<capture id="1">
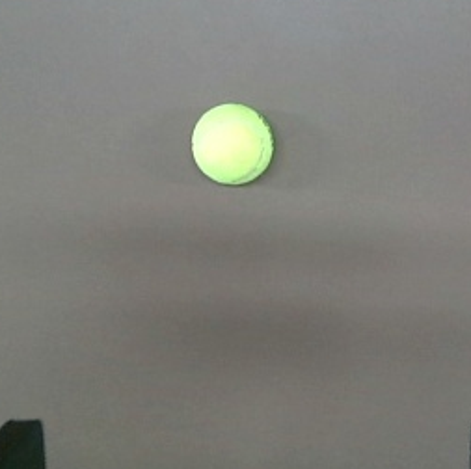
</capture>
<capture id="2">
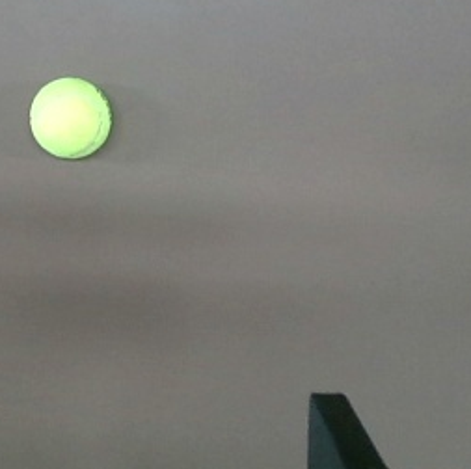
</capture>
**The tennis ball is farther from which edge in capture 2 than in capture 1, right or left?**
right

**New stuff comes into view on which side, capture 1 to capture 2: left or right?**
right

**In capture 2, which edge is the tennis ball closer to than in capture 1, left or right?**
left

